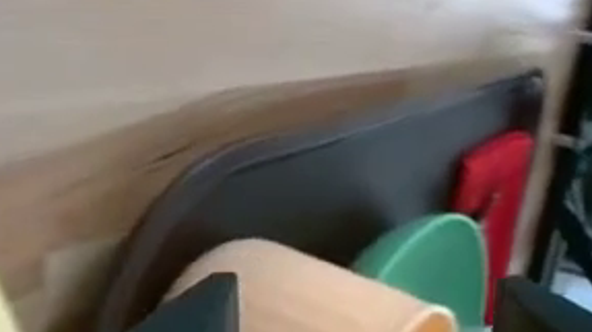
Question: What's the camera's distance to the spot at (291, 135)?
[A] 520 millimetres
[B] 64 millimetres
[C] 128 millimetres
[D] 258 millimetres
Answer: D

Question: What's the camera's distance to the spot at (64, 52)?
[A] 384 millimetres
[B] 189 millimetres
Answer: B

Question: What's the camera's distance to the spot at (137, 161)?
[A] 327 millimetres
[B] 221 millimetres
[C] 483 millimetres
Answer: B

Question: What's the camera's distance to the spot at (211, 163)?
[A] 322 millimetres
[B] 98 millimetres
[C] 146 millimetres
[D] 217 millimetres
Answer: D

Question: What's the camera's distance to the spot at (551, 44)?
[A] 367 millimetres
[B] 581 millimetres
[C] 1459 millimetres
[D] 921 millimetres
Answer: B

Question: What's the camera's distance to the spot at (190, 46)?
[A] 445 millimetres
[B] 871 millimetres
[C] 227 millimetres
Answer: C

